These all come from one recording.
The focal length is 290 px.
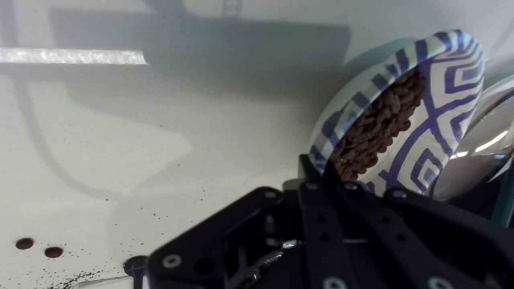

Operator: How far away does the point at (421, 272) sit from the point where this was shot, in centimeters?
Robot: The depth of the point at (421, 272) is 7.3cm.
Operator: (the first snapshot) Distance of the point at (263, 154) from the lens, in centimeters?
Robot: The point at (263, 154) is at a depth of 20.5cm.
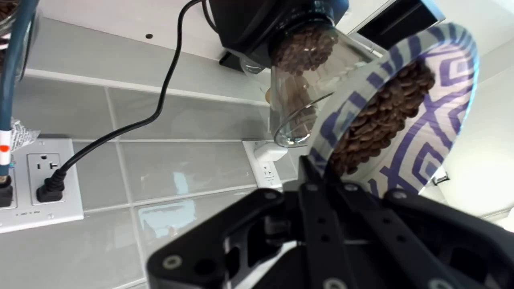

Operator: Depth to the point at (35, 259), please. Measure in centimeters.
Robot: The picture puts the point at (35, 259) at a depth of 32.8cm.
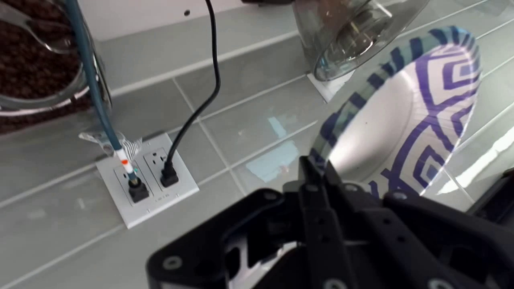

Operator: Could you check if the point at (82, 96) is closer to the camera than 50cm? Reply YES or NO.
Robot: YES
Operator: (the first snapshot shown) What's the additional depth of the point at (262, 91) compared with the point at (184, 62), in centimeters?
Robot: The difference in camera distance, the point at (262, 91) minus the point at (184, 62), is 2.5cm.
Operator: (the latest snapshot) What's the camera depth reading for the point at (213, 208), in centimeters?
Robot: The picture puts the point at (213, 208) at a depth of 46.7cm.
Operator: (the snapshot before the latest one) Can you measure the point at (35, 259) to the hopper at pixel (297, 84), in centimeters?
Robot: The Euclidean distance from the point at (35, 259) to the hopper at pixel (297, 84) measures 34.3cm.
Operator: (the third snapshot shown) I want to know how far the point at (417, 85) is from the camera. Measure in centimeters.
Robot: The point at (417, 85) lies at roughly 19.6cm from the camera.
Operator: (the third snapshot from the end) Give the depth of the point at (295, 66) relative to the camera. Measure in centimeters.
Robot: The camera depth at the point at (295, 66) is 16.9cm.
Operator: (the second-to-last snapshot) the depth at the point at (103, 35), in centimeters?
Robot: The camera depth at the point at (103, 35) is 50.7cm.
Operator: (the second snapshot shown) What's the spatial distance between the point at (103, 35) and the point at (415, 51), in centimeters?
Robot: Measured in 3D, the distance from the point at (103, 35) to the point at (415, 51) is 52.6cm.
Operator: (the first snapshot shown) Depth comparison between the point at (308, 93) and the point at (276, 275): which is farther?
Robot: Depth comparison of the point at (308, 93) and the point at (276, 275): the farther is the point at (308, 93).
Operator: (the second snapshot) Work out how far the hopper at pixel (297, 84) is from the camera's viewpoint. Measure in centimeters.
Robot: The z-distance from the camera to the hopper at pixel (297, 84) is 28.4cm.
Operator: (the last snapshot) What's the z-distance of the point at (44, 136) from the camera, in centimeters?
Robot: The camera is separated from the point at (44, 136) by 44.9cm.
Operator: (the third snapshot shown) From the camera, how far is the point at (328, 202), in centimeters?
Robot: The point at (328, 202) appears at a camera distance of 11.5cm.
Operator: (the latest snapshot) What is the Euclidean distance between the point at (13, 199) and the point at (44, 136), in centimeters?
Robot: Taking depth into account, the point at (13, 199) and the point at (44, 136) are 9.9cm apart.
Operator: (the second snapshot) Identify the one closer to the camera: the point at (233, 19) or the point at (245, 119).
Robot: Out of the point at (233, 19) and the point at (245, 119), closest to the camera is the point at (233, 19).
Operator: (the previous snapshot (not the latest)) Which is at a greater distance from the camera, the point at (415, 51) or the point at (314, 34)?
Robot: Between the point at (415, 51) and the point at (314, 34), the object deeper in the scene is the point at (314, 34).
